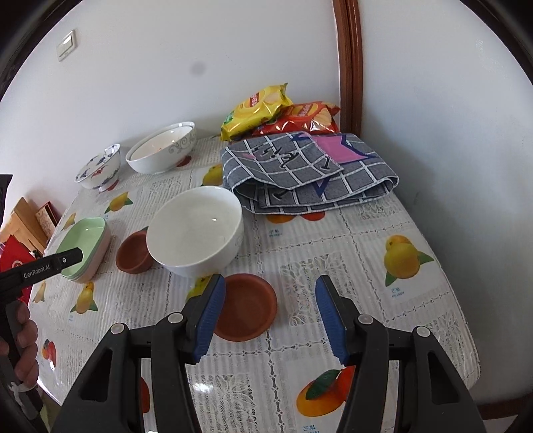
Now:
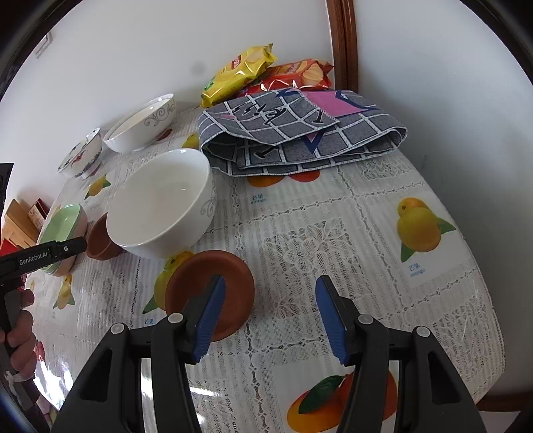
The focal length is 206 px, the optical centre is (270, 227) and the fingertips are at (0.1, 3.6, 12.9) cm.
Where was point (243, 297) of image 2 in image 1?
[264, 310]
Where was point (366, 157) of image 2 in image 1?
[363, 201]
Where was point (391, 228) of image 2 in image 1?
[379, 260]
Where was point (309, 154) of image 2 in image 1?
[317, 197]
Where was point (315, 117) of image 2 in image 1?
[323, 163]
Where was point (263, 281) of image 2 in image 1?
[279, 298]
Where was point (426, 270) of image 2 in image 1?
[406, 292]
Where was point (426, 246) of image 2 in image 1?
[406, 274]
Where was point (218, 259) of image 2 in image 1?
[247, 280]
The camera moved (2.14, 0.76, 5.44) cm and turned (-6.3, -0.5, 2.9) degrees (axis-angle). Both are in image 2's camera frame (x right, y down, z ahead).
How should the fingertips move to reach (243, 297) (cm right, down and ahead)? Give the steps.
In image 1: (264, 310)
Lens distortion: too large to triangulate
Depth ~ 13.4 cm
Right of the camera ~ -1.9 cm
Down from the camera ~ 4.7 cm
Offset = (right, down, depth) - fingertips = (-1.9, 4.7, 13.4) - (0.1, 3.6, 12.9) = (-2.0, 1.1, 0.5) cm
Would the fingertips close on that exact spot? maybe
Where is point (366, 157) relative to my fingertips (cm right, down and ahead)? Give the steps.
In image 1: (363, 201)
Lens distortion: too large to triangulate
Depth ~ 21.5 cm
Right of the camera ~ 11.3 cm
Down from the camera ~ -8.3 cm
Offset = (right, down, depth) - fingertips = (11.3, -8.3, 21.5) - (0.1, 3.6, 12.9) = (11.2, -11.9, 8.6) cm
Would the fingertips close on that exact spot? no
